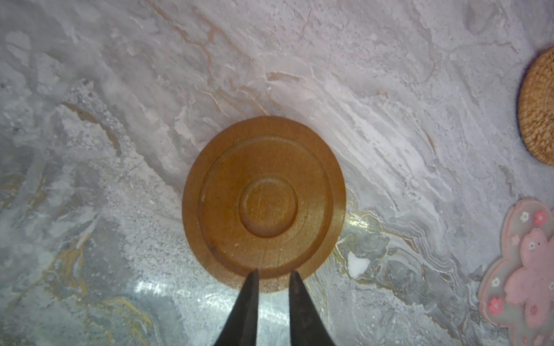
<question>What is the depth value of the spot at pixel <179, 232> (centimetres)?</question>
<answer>13.1 cm.</answer>
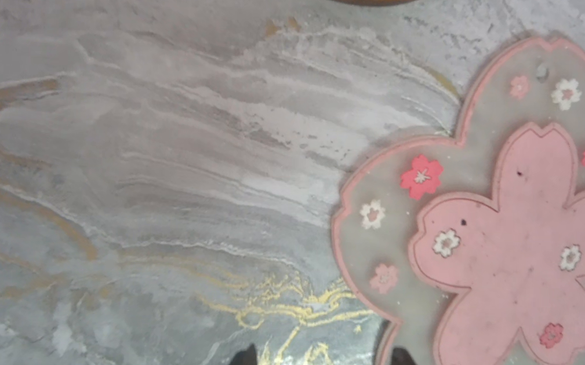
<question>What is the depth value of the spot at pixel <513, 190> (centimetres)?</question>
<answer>14.4 cm.</answer>
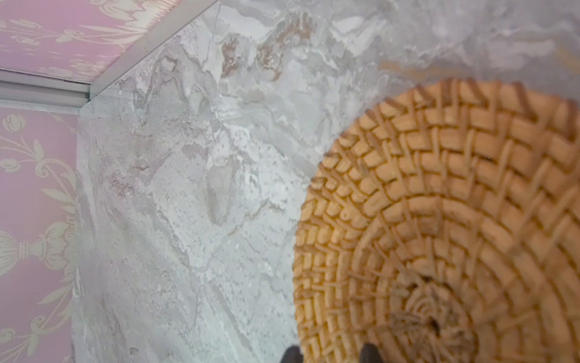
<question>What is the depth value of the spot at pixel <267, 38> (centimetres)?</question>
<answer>15.0 cm.</answer>
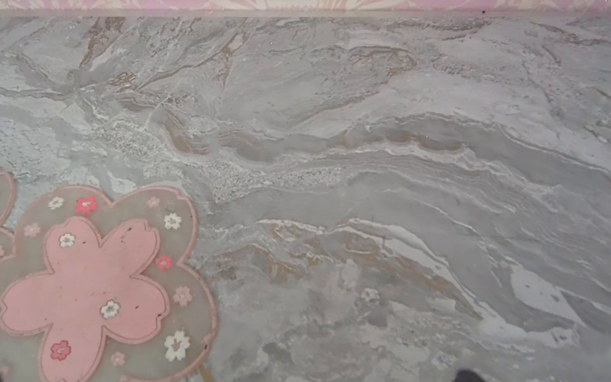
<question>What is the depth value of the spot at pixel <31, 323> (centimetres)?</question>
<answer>24.1 cm.</answer>
